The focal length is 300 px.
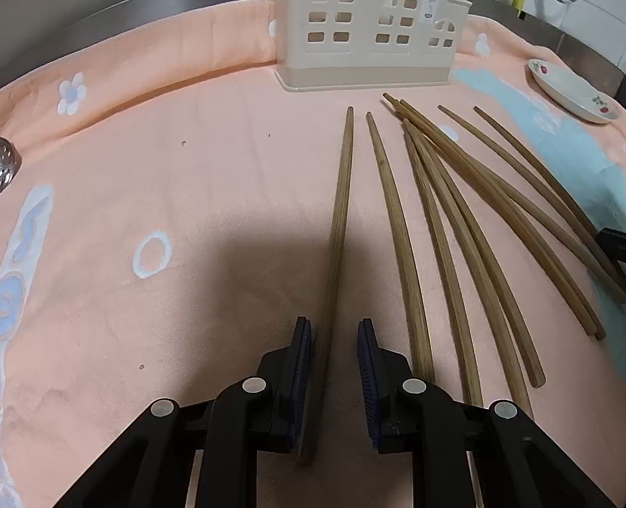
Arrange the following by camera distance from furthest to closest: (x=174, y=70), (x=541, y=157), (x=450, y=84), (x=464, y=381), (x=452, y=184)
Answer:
(x=450, y=84) > (x=174, y=70) > (x=541, y=157) > (x=452, y=184) > (x=464, y=381)

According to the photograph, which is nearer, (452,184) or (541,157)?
(452,184)

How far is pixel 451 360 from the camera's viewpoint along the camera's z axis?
0.117 m

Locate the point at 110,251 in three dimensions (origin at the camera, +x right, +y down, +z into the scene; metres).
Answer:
(-0.118, -0.001, 0.146)

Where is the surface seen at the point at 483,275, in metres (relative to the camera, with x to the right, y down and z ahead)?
(0.088, 0.011, 0.139)

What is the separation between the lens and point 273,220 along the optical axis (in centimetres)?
15.9

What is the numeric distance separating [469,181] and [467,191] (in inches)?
0.42

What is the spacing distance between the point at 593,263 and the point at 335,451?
0.660ft

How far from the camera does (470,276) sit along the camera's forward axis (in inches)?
5.58

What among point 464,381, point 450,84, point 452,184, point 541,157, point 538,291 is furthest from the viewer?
point 450,84

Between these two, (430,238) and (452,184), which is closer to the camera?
(430,238)

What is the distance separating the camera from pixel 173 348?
0.118 m

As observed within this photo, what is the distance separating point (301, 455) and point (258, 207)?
125 millimetres

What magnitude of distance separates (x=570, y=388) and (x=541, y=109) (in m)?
0.361

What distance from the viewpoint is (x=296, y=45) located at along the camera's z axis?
210 millimetres

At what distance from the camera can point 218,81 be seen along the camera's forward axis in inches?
10.14

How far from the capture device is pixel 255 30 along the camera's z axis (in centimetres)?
24.3

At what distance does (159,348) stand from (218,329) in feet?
0.097

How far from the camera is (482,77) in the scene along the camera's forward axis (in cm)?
31.0

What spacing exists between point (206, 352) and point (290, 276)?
52 millimetres

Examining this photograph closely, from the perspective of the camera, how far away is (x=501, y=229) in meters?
0.159

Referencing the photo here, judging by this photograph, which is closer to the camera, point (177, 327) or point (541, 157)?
point (177, 327)

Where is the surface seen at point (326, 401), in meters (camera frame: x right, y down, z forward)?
(0.004, 0.058, 0.109)
